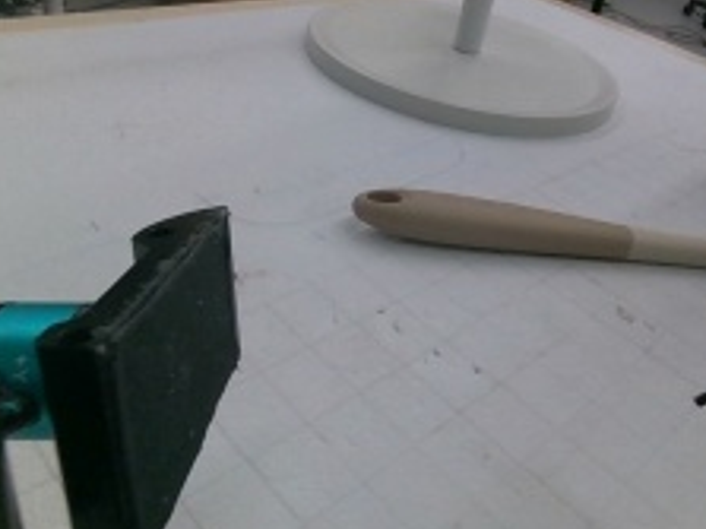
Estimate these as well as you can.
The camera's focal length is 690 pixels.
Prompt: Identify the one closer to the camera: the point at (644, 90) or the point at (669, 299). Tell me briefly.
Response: The point at (669, 299), it seems.

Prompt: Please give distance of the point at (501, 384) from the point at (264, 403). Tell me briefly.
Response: Close to 75mm.

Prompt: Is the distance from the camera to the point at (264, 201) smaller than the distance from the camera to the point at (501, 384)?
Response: No

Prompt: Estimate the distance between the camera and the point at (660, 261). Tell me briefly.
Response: 288mm from the camera.

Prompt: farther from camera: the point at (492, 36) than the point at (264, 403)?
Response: Yes

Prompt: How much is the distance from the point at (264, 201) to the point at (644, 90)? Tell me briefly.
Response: Estimated: 328mm.

